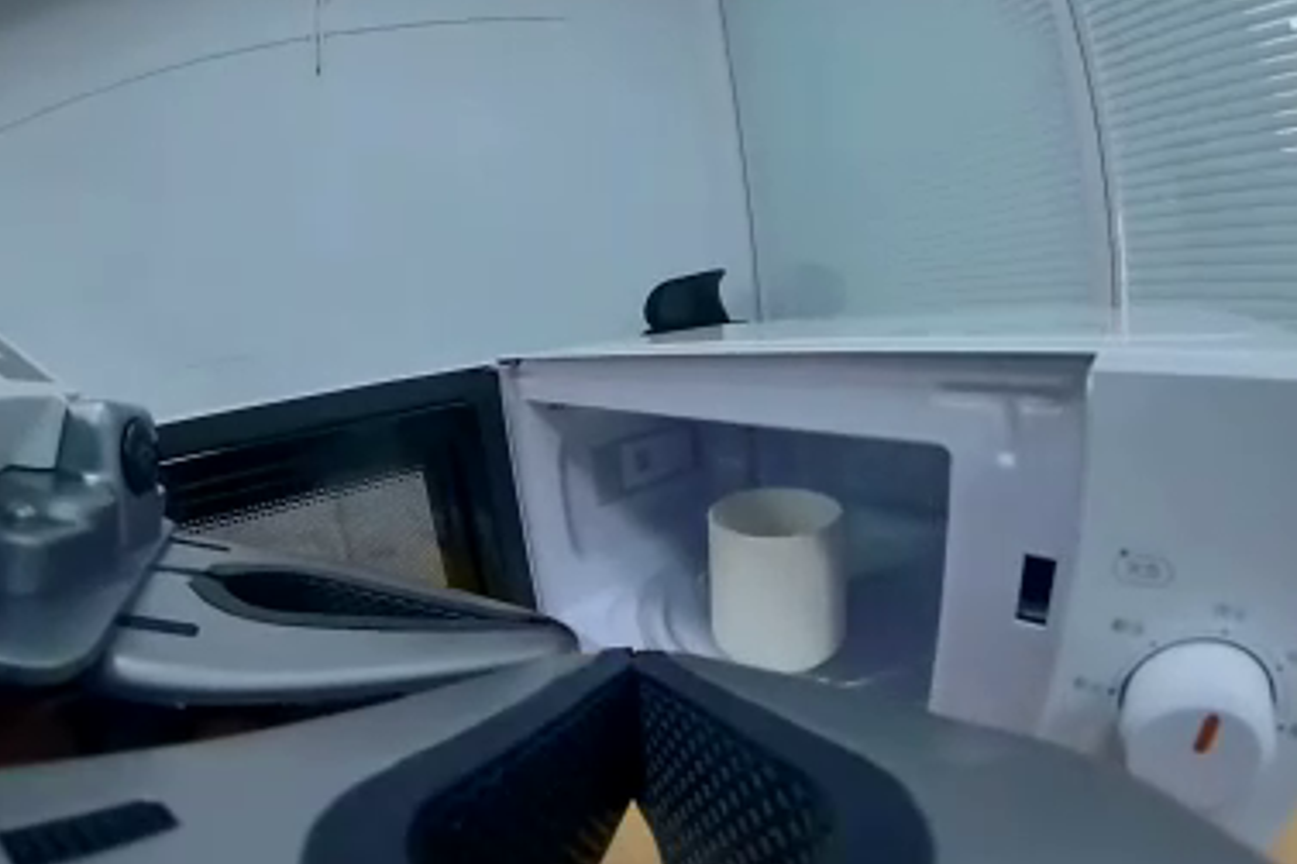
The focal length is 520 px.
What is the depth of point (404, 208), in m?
1.600
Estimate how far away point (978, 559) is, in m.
0.153
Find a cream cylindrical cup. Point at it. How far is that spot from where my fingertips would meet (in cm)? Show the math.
Where the fingertips would meet: at (599, 655), depth ≈ 10.7 cm
Cream cylindrical cup: at (775, 542), depth ≈ 27.6 cm
Ahead = object depth − fingertip depth = 27.6 − 10.7 = 16.9 cm
Right of the fingertips ≈ 8.6 cm
Down from the fingertips ≈ 2.0 cm
Total distance = √(ahead² + right² + down²) = √(16.9² + 8.6² + 2.0²) = 19.1 cm
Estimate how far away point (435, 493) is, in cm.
36.1
